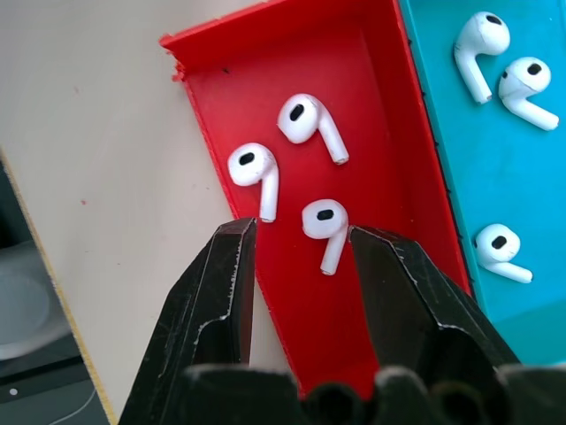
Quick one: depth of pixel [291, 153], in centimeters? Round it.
15 centimeters
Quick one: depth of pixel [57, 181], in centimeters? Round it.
14 centimeters
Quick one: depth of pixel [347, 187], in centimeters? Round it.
15 centimeters
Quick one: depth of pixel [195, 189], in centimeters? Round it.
14 centimeters
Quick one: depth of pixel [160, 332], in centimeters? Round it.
6 centimeters
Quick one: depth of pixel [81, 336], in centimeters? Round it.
15 centimeters
